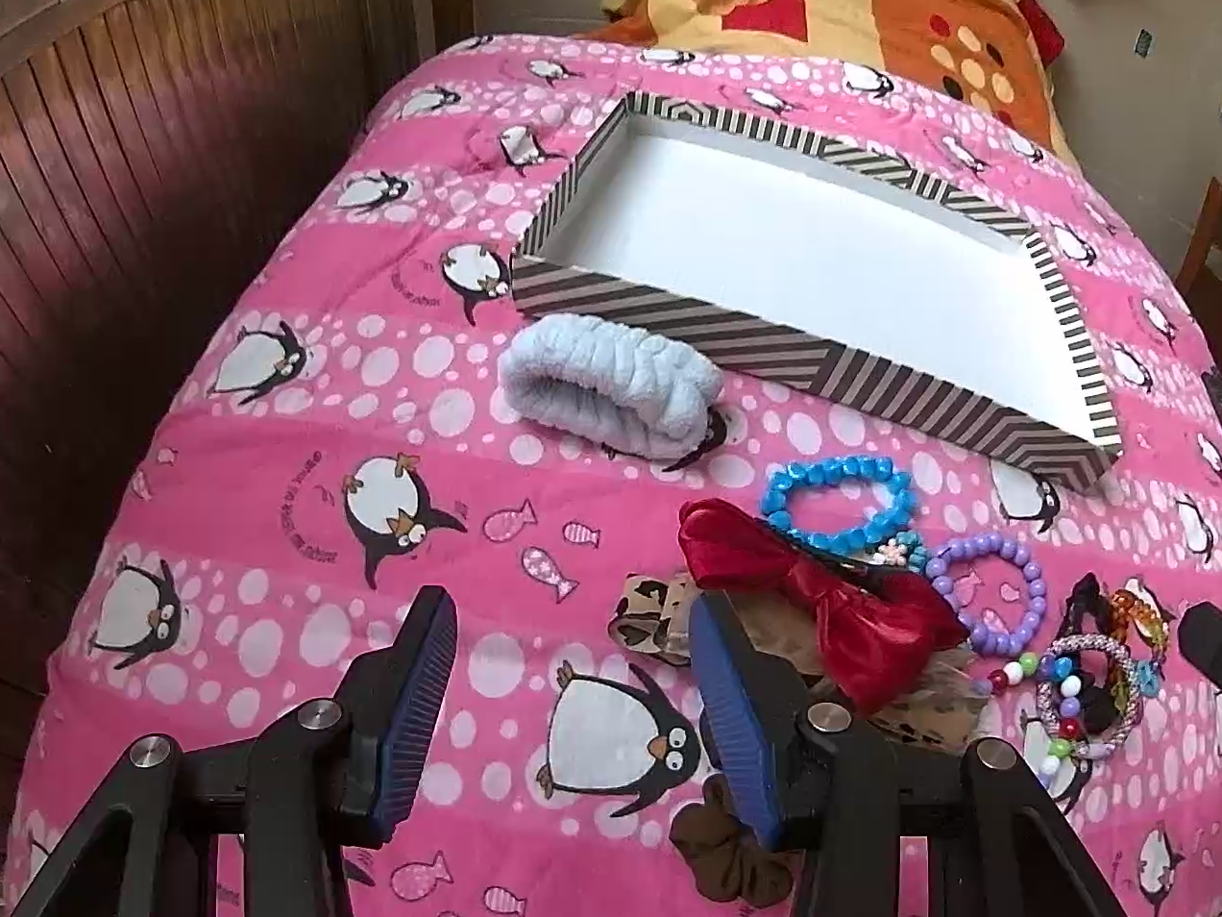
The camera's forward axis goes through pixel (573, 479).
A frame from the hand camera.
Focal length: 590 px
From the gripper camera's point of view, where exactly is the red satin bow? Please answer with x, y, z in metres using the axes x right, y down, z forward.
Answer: (0.089, 0.050, 0.150)
